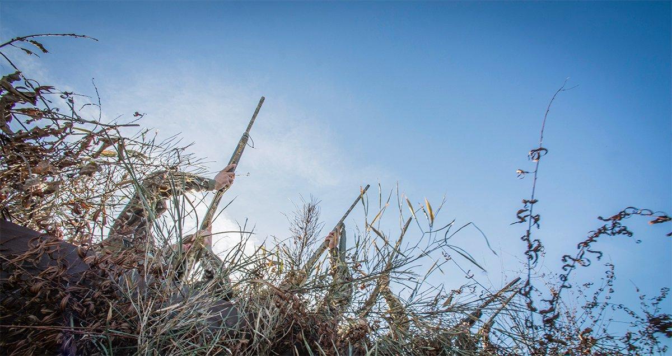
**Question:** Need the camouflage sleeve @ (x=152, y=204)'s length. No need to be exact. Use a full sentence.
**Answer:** Physically, the camouflage sleeve @ (x=152, y=204) is about 0.6 m in length.

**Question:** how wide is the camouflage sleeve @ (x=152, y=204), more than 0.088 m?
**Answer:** yep

